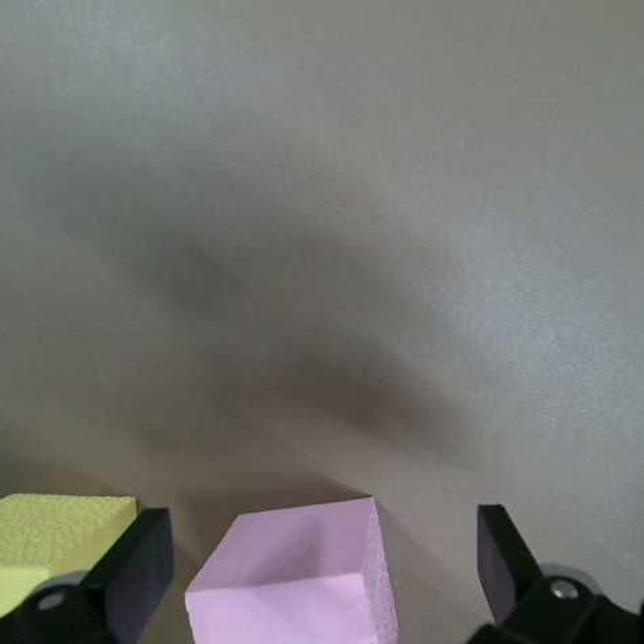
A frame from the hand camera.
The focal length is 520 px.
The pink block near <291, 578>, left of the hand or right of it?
left
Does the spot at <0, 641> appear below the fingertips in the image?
yes
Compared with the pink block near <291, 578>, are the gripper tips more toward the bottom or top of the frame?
top
